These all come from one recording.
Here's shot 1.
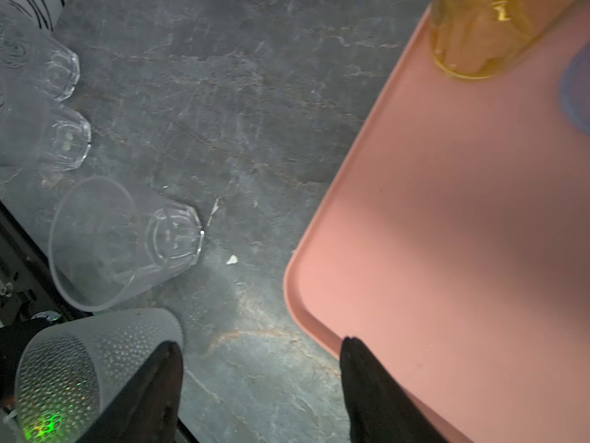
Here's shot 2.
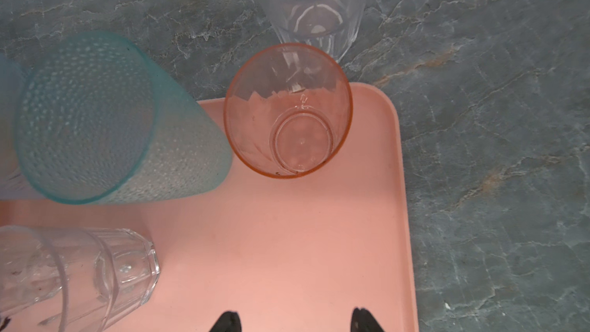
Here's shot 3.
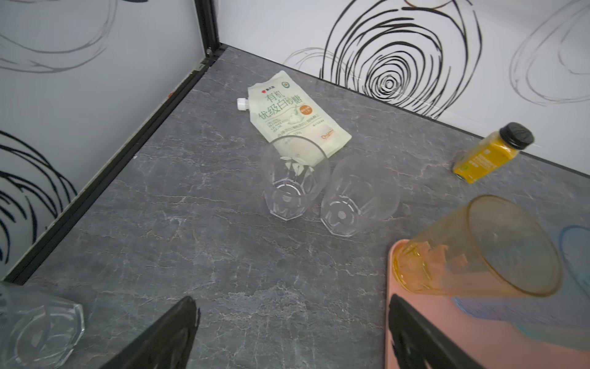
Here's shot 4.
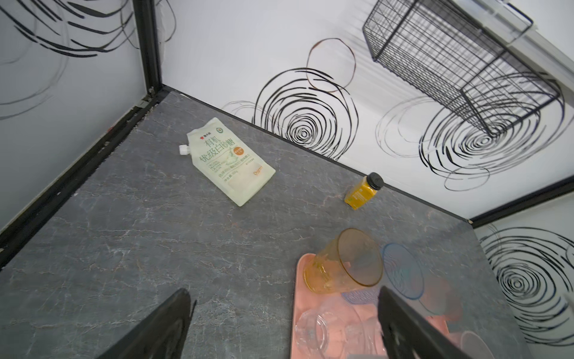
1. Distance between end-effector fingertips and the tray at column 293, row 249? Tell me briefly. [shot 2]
approx 120mm
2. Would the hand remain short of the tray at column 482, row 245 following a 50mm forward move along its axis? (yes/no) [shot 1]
yes
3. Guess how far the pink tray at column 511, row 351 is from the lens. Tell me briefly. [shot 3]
The depth is 270mm.
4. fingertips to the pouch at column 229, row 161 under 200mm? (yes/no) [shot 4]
no
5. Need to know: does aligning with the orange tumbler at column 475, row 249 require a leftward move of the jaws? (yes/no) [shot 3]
no
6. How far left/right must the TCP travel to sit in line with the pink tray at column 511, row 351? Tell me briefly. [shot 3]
287mm right or so.
